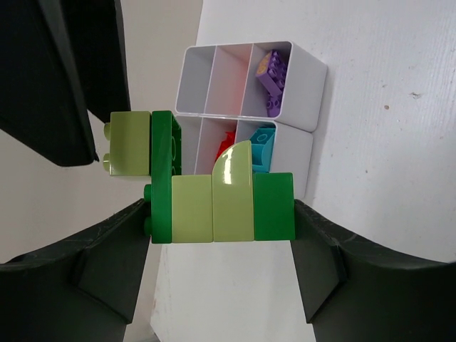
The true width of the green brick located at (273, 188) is 18 millimetres.
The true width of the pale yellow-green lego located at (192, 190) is 18 millimetres.
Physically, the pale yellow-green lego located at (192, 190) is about 30 millimetres in length.
